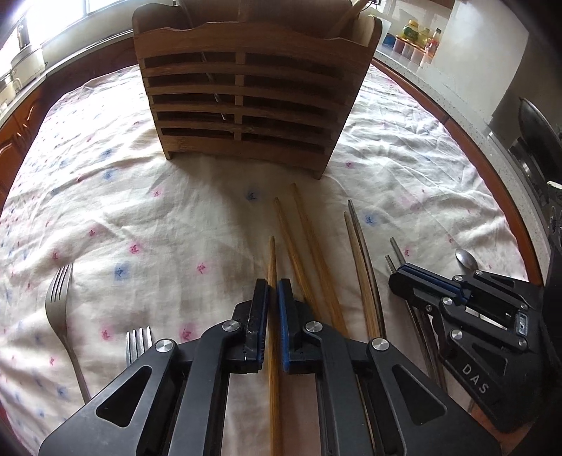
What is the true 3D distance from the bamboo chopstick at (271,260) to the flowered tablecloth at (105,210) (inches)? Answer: around 5.4 inches
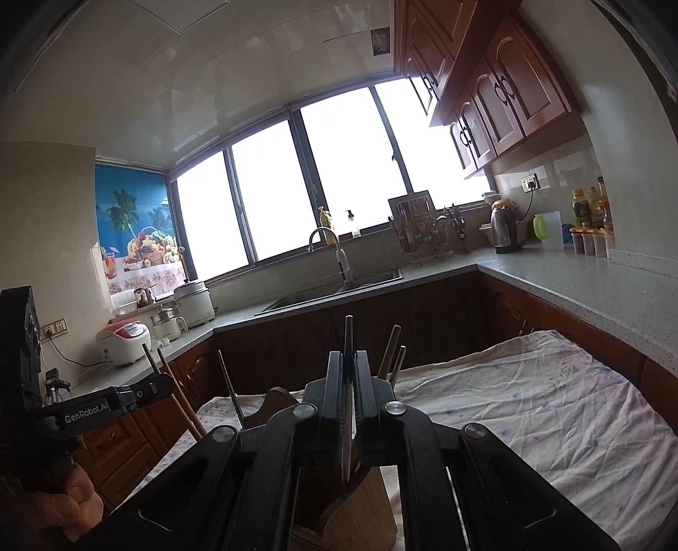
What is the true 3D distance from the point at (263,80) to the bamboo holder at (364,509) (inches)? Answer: around 81.0 inches
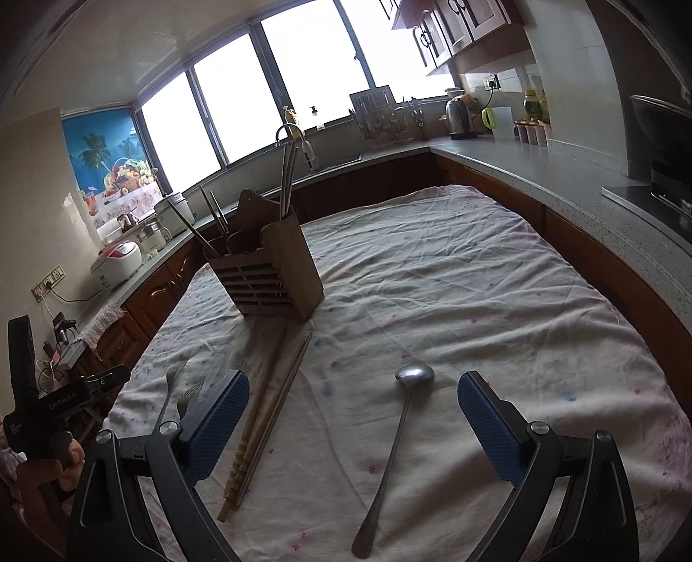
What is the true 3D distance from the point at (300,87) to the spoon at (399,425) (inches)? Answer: around 85.7 inches
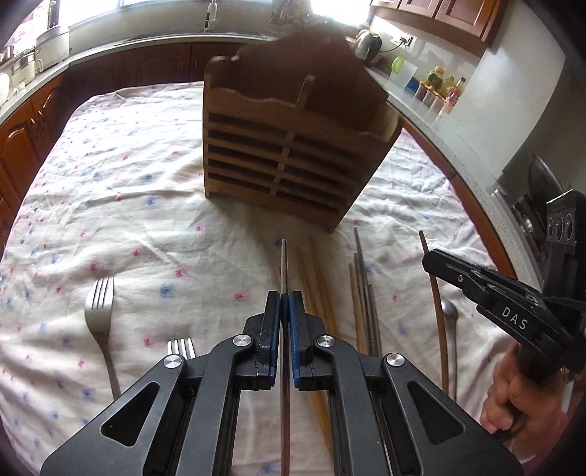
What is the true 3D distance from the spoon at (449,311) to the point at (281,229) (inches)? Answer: around 9.1 inches
